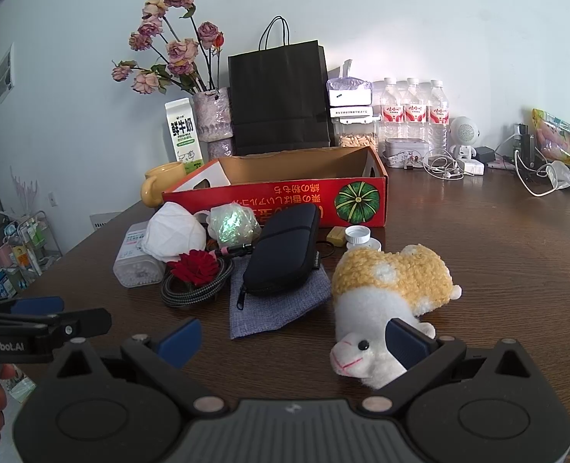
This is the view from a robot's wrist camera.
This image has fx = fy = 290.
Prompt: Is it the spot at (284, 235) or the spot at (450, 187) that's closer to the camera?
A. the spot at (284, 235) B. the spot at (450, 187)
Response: A

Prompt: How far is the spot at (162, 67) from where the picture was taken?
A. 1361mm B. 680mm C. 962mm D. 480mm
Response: B

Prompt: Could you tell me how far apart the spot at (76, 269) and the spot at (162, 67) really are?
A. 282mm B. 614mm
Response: B

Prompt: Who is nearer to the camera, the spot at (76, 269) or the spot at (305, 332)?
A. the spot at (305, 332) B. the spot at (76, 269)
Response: A

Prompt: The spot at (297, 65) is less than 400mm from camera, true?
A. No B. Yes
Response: A

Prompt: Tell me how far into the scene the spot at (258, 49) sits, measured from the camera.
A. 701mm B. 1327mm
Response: A

